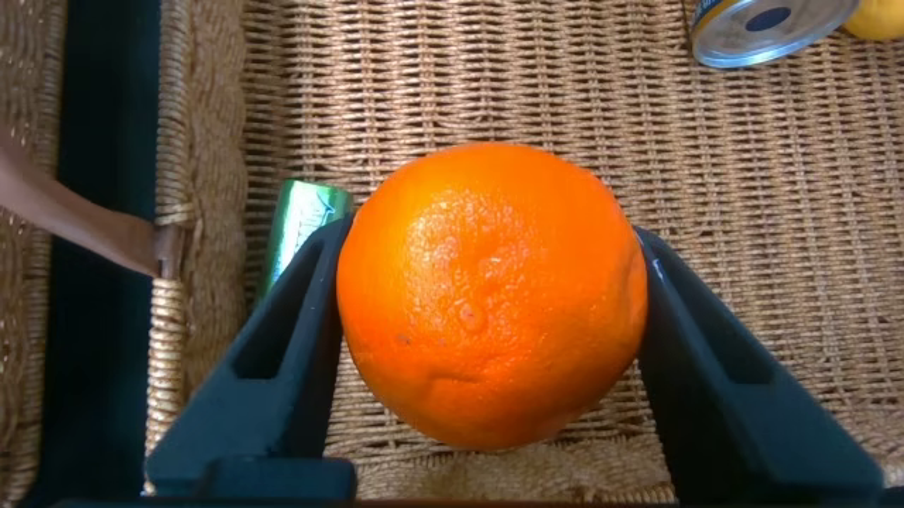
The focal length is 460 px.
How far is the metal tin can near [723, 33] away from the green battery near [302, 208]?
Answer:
21.8 centimeters
